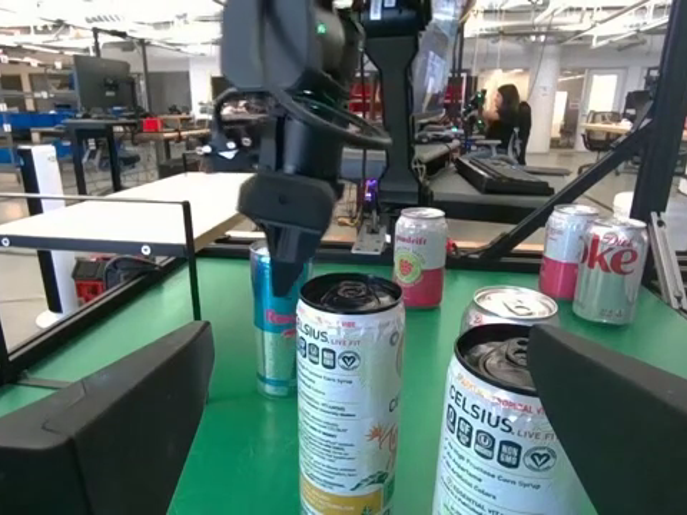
the spot at pixel 568,30 distance from viewpoint (centimetres)	395.0
the spot at pixel 254,461 distance from viewpoint (centimetres)	33.7
the spot at pixel 504,414 distance from viewpoint (centimetres)	16.0
the spot at pixel 32,45 distance from viewpoint (centimetres)	417.3
the spot at pixel 334,334 distance from viewpoint (centimetres)	21.7
the spot at pixel 421,268 distance from viewpoint (centimetres)	58.3
real distance the spot at pixel 334,334 to the spot at pixel 504,414 (centimetres)	8.4
the spot at pixel 480,76 to the spot at pixel 421,268 dist (centimetres)	400.3
